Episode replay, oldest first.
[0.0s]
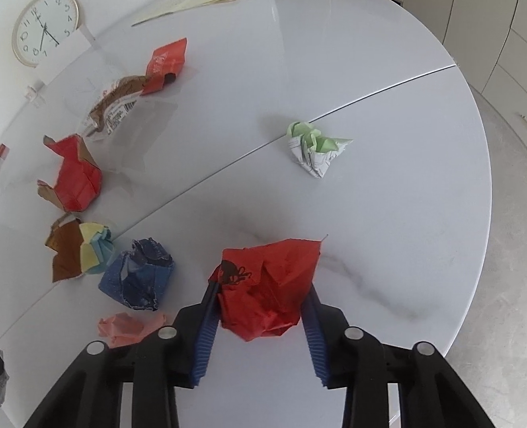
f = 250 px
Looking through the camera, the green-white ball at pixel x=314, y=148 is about five inches away.
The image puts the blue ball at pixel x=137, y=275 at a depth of five inches.
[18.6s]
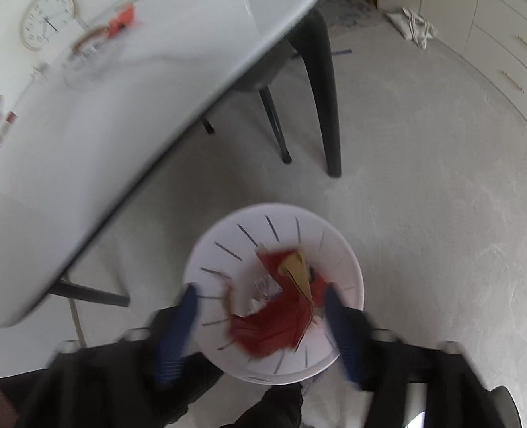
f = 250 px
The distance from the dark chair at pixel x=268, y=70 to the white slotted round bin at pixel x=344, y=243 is twenty-two inches.
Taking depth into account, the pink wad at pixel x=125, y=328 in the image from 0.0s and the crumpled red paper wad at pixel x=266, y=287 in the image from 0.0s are four inches apart.
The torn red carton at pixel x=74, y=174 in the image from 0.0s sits eight inches from the camera.
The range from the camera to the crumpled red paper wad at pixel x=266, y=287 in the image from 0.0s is four inches.
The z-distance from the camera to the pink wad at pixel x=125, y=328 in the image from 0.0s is five inches.
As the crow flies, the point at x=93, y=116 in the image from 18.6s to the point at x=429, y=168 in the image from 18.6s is forty-two inches.
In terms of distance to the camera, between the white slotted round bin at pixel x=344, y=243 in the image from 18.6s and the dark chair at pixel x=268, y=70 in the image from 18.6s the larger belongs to the dark chair.
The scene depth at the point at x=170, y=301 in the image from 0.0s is six inches.
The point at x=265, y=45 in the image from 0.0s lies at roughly nine inches from the camera.
